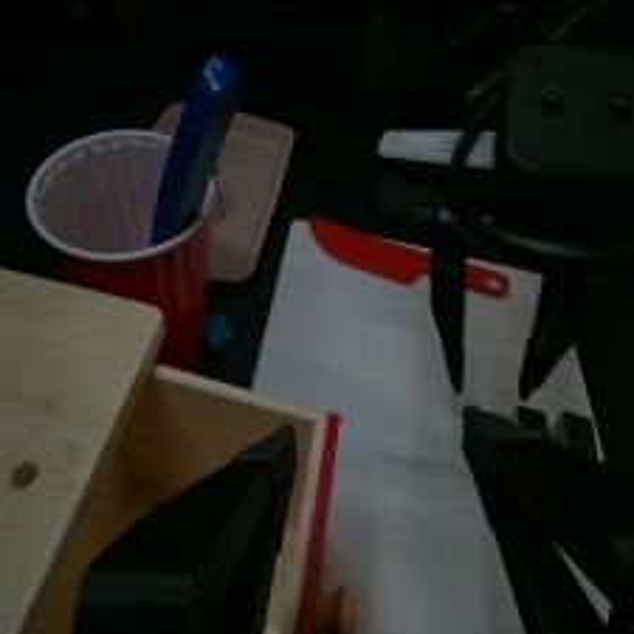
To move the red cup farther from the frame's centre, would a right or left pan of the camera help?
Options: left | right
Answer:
right
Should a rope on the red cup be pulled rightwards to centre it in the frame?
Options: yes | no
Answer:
yes
